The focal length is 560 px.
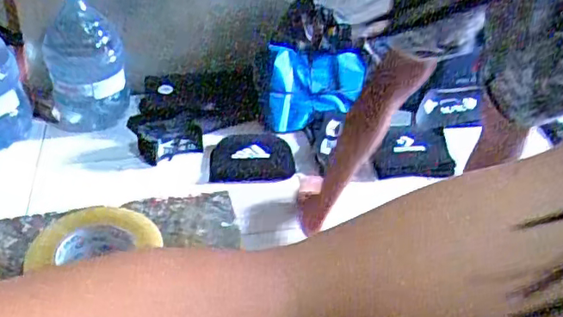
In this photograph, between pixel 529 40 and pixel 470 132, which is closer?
pixel 529 40

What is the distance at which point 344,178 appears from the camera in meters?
1.526

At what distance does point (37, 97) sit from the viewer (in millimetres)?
1753

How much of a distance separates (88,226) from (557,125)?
2.744 feet

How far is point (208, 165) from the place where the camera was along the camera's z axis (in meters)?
1.699

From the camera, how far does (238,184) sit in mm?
1600

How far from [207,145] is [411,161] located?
0.650m

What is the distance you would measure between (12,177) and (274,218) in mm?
844

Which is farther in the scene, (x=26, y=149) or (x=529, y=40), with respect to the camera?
(x=26, y=149)

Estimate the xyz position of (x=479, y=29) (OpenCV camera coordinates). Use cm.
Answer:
(39.2, -25.5, 112.0)

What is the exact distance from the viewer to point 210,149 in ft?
5.703

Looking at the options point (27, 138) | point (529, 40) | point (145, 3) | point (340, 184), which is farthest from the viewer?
point (27, 138)

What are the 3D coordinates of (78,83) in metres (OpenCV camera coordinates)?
(-0.633, -0.233, 1.763)

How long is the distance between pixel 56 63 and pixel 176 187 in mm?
537

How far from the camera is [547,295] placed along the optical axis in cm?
21.1

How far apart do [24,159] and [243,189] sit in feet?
2.328

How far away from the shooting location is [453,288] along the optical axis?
21.3cm

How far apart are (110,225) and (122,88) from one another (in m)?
1.276

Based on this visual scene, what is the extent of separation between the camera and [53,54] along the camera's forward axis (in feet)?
5.714

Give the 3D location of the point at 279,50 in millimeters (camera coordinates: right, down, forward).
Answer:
(-7, -336, 1752)

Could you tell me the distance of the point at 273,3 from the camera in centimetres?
166.4

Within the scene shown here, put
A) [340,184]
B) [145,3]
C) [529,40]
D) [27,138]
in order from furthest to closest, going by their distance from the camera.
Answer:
[27,138] → [145,3] → [340,184] → [529,40]

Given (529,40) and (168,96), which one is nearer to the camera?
(529,40)
